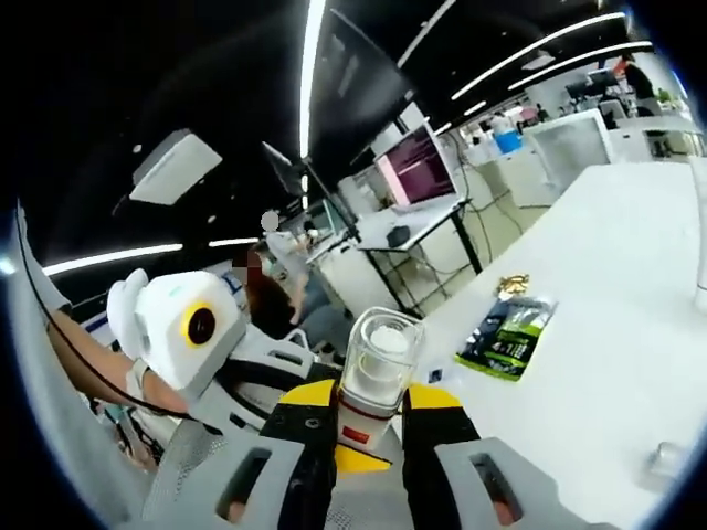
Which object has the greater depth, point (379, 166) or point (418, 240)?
Farther: point (379, 166)
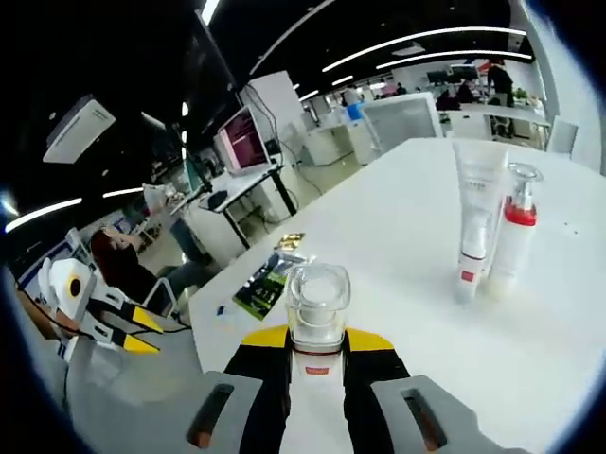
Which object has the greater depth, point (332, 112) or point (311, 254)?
Farther: point (332, 112)
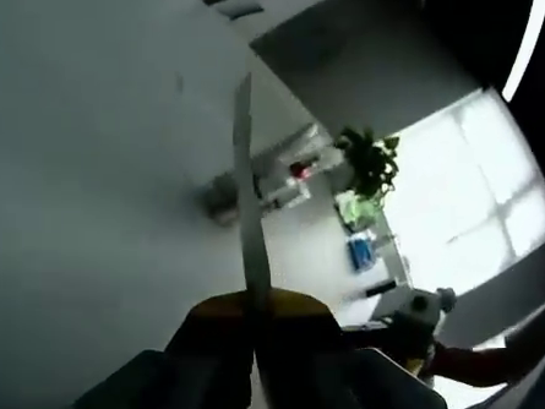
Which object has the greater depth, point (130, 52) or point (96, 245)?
Farther: point (130, 52)
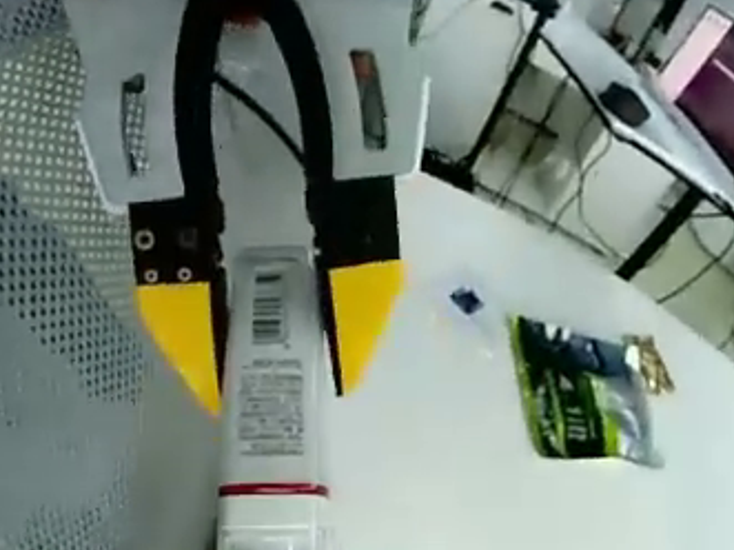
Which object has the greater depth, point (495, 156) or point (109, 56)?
Farther: point (495, 156)
